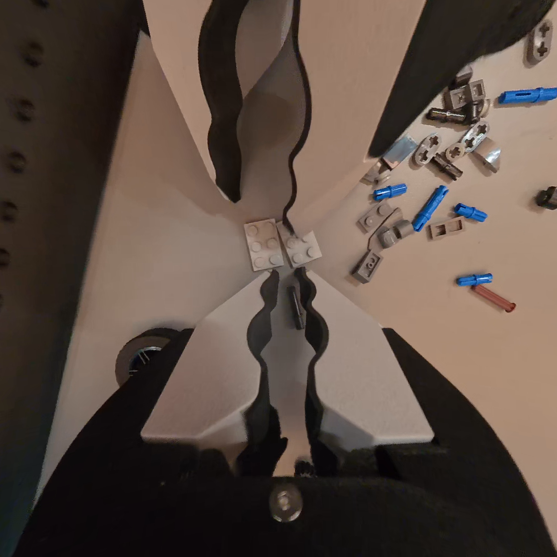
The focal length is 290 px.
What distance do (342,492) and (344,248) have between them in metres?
0.120

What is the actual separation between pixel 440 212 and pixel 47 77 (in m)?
0.185

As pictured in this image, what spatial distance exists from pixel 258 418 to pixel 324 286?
0.200ft

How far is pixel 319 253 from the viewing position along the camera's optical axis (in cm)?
15.2

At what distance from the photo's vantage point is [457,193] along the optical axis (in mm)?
147

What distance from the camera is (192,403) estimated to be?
69mm

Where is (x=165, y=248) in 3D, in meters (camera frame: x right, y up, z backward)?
(-0.059, 0.015, -0.157)

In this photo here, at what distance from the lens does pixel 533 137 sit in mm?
141

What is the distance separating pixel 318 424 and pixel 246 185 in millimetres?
118

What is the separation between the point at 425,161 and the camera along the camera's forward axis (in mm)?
141

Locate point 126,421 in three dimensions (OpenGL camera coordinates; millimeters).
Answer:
(-34, -33, -65)

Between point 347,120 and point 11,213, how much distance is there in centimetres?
15.1

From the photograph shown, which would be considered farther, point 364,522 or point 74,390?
point 74,390

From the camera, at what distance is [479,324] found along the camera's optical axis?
15.4cm

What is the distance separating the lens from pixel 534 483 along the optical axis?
0.165 metres

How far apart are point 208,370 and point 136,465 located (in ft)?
0.086

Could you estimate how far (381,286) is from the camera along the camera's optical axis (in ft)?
0.507

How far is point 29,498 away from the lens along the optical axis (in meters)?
0.175

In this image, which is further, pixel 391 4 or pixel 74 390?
pixel 74 390

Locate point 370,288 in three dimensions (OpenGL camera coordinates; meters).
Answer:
(0.050, -0.006, -0.155)
